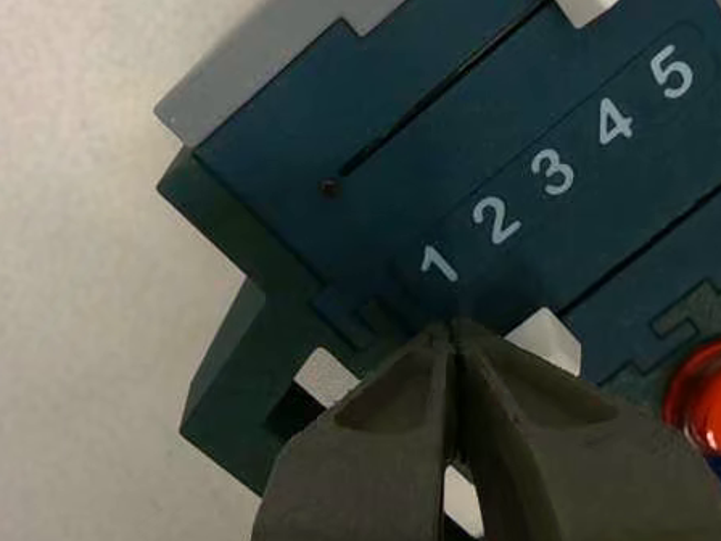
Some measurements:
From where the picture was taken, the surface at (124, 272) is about 23.4 centimetres away.
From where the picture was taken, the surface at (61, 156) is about 21.7 centimetres away.
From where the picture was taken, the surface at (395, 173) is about 13.6 centimetres away.
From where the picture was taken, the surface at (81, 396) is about 25.2 centimetres away.
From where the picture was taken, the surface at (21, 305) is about 23.6 centimetres away.
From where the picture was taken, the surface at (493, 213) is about 14.0 centimetres away.
